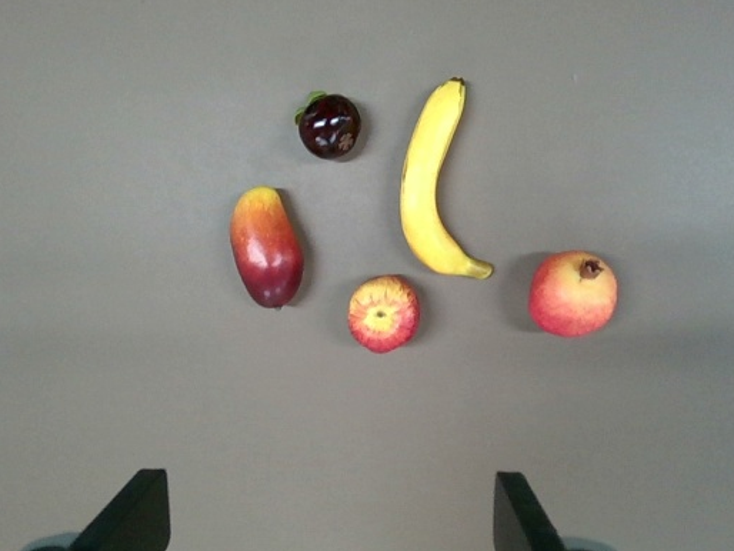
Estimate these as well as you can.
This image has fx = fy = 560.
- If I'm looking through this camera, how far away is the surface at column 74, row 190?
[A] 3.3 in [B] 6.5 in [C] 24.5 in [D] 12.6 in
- [C]
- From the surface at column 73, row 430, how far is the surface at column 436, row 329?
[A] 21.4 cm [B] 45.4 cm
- [B]
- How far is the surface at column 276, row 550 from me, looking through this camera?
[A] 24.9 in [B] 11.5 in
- [A]
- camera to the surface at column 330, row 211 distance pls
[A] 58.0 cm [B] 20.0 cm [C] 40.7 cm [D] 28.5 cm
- [A]
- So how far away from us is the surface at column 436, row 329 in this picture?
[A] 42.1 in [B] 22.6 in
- [B]
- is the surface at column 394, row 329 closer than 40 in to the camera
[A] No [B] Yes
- [B]
